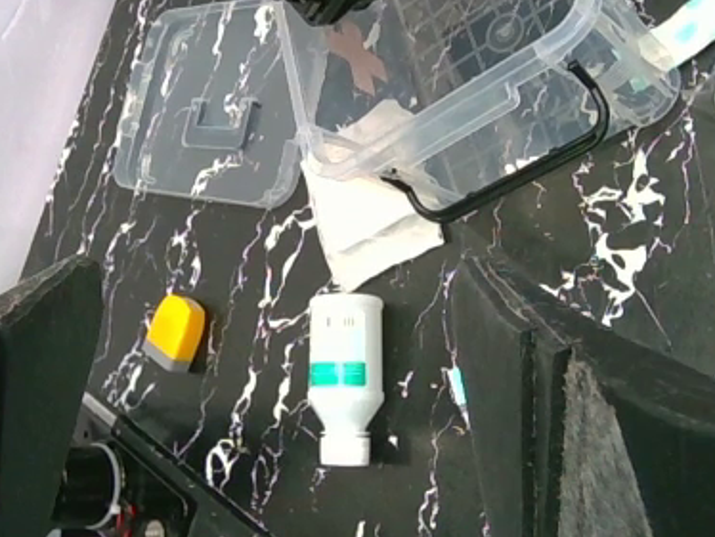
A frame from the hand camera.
Quick check: fingertips to the bottle near (346, 322), along the approach axis, how far, in cm? Reply in plain English. 14 cm or so.
How far does the TCP still need to travel forward to reach the level of the green label near (325, 373), in cm? Reply in plain English. Around 11 cm to go.
Compared with the jaws, is the green label near (325, 373) on the left or the right? Reply in plain English. Right.
The bottle near (346, 322) — left of the gripper or not? No
